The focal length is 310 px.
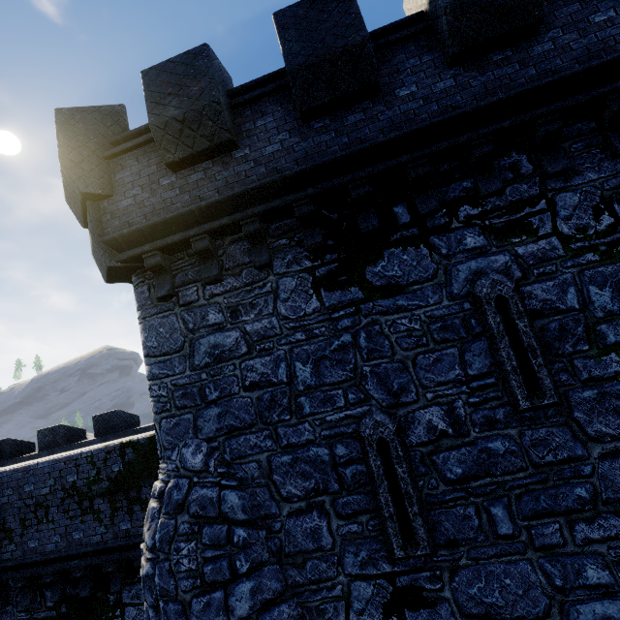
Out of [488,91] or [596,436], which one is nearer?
[596,436]

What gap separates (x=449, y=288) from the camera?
505 centimetres

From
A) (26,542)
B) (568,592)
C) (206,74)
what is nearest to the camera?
(568,592)

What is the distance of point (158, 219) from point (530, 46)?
265 inches

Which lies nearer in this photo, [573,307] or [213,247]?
[573,307]

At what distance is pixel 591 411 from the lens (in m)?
4.46

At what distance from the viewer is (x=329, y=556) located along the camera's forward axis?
4855 millimetres

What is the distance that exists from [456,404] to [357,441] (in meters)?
1.65

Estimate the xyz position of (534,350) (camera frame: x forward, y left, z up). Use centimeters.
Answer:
(460, -333, -60)

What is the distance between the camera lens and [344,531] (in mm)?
4863

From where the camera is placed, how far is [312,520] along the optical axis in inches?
196

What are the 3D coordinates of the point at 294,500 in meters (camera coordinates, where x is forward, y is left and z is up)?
(5.07, 0.26, -3.11)

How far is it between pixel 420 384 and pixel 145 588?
17.9ft

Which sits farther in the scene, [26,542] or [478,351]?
[26,542]

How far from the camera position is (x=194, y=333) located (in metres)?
5.81

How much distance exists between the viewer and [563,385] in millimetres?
4566

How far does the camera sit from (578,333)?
4.62 meters

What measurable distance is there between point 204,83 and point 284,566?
8.09 m

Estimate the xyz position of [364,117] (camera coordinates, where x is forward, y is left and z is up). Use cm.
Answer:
(521, -92, 323)

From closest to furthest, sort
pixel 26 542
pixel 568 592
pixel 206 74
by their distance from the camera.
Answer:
1. pixel 568 592
2. pixel 206 74
3. pixel 26 542

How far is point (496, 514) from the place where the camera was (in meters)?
4.51

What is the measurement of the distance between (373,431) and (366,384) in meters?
0.73

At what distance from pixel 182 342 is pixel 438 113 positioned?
589cm
